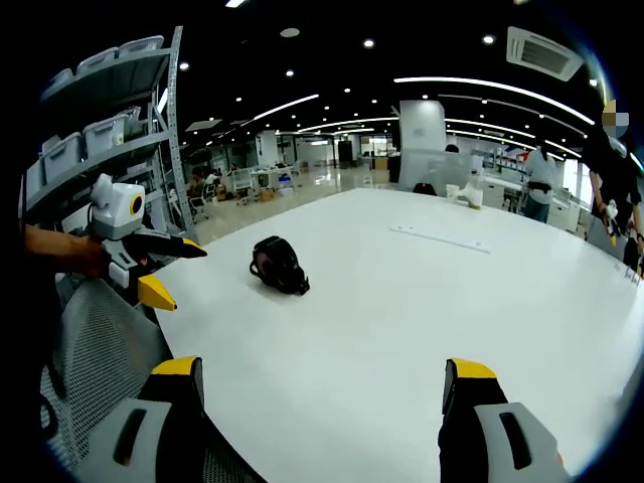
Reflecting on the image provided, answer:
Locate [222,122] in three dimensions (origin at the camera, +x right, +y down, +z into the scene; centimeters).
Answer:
(-269.8, -354.8, 430.4)

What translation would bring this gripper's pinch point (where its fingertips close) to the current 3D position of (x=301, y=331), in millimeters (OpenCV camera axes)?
(-36, 38, 146)

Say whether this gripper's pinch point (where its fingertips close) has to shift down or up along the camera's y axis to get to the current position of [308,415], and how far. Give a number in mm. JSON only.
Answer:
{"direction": "down", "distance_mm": 92}

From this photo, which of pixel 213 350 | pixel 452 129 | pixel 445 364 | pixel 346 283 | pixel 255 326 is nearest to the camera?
pixel 445 364

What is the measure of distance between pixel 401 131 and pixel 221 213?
4.984m

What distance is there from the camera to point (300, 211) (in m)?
0.806

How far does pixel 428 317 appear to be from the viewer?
0.883 feet

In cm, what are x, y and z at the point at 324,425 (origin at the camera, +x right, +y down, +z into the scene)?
(-0.1, 15.8, 15.5)

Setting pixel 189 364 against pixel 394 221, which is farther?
pixel 394 221

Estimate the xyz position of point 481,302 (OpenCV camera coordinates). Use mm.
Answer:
(254, 74, 274)

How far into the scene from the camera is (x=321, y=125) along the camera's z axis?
190.92 inches

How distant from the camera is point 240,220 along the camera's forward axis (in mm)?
3324

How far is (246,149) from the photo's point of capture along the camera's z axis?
4.999 m

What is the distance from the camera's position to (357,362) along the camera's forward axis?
0.220m

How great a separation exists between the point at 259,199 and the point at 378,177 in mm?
3048

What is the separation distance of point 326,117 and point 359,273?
18.980 ft

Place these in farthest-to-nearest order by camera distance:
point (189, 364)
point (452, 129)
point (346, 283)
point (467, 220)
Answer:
point (452, 129) > point (467, 220) > point (346, 283) > point (189, 364)

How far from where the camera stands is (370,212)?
73.1cm

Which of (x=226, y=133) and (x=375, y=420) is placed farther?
(x=226, y=133)

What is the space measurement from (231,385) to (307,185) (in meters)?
4.668

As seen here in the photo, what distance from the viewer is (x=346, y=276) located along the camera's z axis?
383mm

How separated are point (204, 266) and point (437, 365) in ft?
1.703

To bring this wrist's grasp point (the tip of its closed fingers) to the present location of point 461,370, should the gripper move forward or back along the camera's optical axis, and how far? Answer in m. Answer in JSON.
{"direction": "back", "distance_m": 0.047}

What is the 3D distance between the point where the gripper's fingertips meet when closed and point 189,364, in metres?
0.085

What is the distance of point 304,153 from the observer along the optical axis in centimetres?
489.8

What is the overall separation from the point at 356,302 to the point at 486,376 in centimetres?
25.1

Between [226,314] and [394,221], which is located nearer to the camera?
[226,314]
